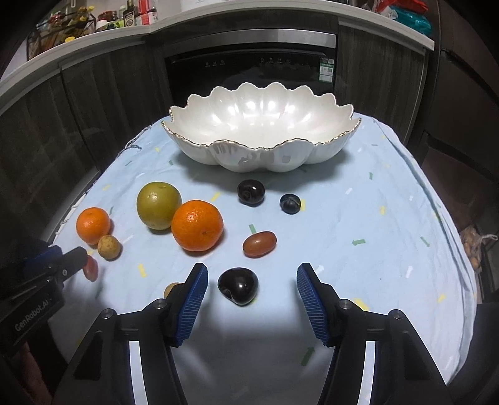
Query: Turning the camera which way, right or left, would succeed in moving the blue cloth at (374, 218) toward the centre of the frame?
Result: right
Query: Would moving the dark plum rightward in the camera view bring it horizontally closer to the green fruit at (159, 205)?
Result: no
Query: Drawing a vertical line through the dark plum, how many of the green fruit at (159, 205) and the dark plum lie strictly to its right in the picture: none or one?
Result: none
